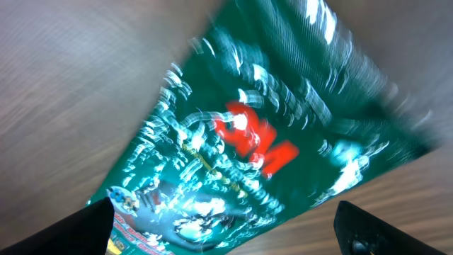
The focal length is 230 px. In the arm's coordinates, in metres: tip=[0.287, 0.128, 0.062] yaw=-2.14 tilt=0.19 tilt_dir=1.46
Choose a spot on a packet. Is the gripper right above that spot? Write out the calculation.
Packet: at (271, 130)
Where the gripper would land: (243, 124)
Offset right in the image ≈ 0.018 m
Offset up in the image ≈ -0.003 m
Image right, in the arm's axes = (cos(yaw), sin(yaw)) = (cos(-2.14), sin(-2.14)) = (-0.539, -0.842)
Image up, in the arm's axes = (-sin(yaw), cos(yaw)) = (0.842, -0.539)
Move = offset right × image right + offset up × image up = 0.018 × (-0.539, -0.842) + (-0.003) × (0.842, -0.539) = (-0.012, -0.014) m
Goal = tip + move = (0.287, 0.128) + (-0.012, -0.014) = (0.275, 0.114) m
Distance to move = √((-0.012)² + (-0.014)²) = 0.018 m
Lined up (within 0.02 m)? 0.018 < 0.02, so yes
